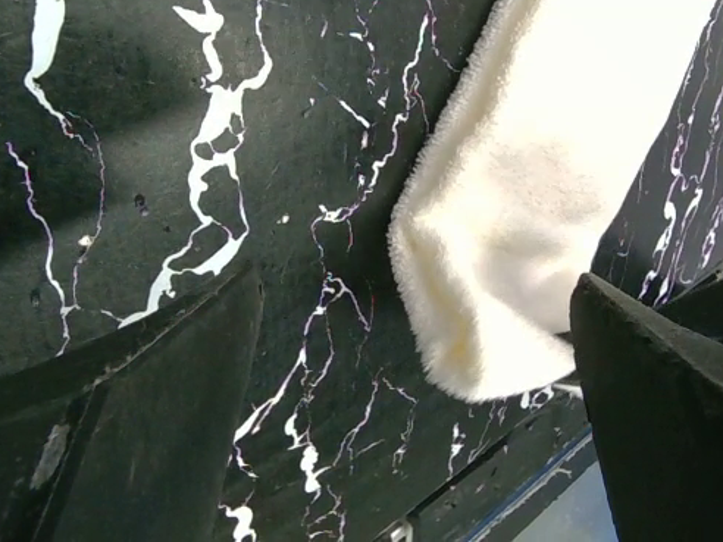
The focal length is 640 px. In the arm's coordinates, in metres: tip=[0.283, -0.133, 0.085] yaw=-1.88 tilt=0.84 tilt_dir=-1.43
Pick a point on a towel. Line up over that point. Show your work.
Towel: pixel (562, 100)
Where the gripper would land: (252, 176)
Error right in the image ≈ 0.136 m
Error up in the image ≈ -0.010 m (measured in the arm's xy plane; from this camera angle, the point appears above the landing spot)
Image right, in the arm's axes = (cos(yaw), sin(yaw)) = (cos(-1.88), sin(-1.88)) = (-0.304, -0.953)
Image up, in the arm's axes = (-sin(yaw), cos(yaw)) = (0.953, -0.304)
Move = error right × image right + error up × image up = 0.136 × (-0.304, -0.953) + (-0.010) × (0.953, -0.304) = (-0.051, -0.127) m
Goal = tip + move = (0.283, -0.133) + (-0.051, -0.127) = (0.232, -0.260) m
Length of the move = √((-0.051)² + (-0.127)²) = 0.137 m
Lined up before moving (within 0.02 m)? 0.137 ≥ 0.02, so no
